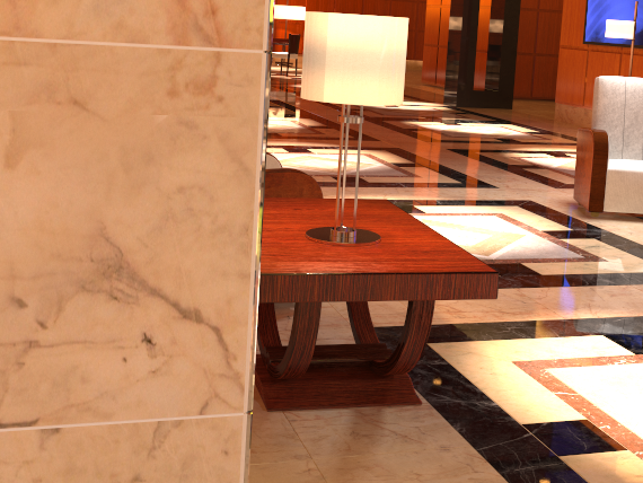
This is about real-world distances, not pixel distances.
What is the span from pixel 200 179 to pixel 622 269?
168 inches

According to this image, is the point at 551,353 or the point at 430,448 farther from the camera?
the point at 551,353

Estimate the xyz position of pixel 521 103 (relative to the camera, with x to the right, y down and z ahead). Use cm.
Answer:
(349, -240, 1716)

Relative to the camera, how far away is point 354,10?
86.8 feet

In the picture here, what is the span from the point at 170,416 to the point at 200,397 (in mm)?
54

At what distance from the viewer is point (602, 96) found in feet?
23.4

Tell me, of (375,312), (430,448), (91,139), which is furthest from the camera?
(375,312)

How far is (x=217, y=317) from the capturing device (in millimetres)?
1649

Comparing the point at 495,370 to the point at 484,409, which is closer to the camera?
the point at 484,409

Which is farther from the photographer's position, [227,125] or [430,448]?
[430,448]

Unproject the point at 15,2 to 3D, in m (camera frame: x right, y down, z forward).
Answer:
(-0.45, -0.35, 1.45)

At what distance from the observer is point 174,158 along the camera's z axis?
1.57 meters

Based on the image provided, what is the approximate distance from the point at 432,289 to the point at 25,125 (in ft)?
5.49

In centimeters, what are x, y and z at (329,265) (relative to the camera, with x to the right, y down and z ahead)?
(3, 7, 295)

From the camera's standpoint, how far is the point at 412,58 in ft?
89.3

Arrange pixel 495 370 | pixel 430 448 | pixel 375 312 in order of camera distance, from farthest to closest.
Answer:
pixel 375 312, pixel 495 370, pixel 430 448

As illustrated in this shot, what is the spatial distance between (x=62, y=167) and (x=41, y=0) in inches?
9.9

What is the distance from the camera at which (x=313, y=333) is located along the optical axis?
308 cm

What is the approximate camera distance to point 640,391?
362 centimetres

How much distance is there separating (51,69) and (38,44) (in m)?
0.04

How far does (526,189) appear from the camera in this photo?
7.93 m

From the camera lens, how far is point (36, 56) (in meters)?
1.48

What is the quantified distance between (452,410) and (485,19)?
1523cm
